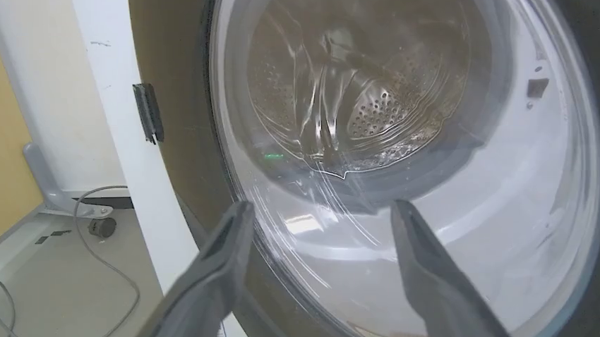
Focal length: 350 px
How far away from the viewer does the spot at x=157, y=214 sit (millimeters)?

467

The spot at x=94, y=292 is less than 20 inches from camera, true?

No

